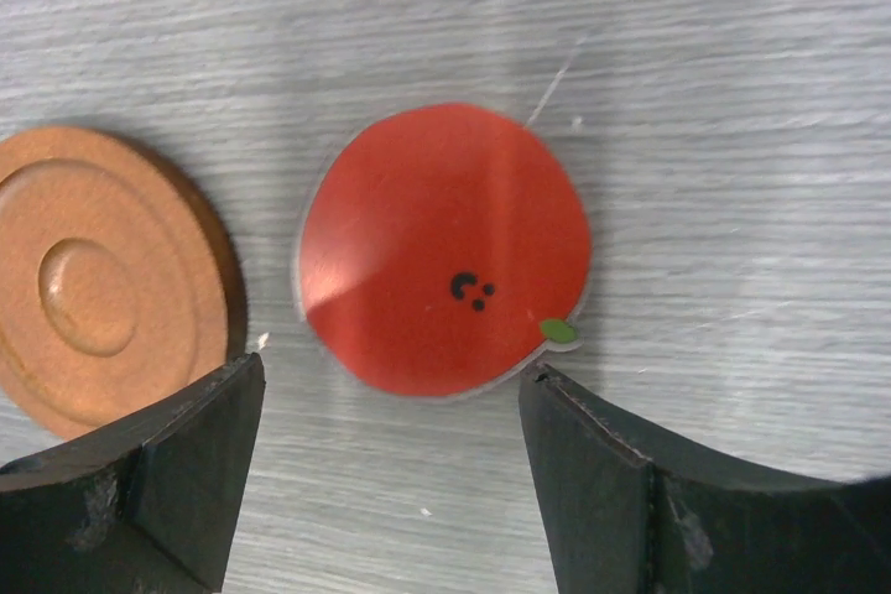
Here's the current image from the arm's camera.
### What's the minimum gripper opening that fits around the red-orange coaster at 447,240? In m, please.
0.084 m

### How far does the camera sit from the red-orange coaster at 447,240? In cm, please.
14.5 cm

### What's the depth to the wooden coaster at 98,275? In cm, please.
17.4 cm

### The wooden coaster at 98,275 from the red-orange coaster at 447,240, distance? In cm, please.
11.5 cm

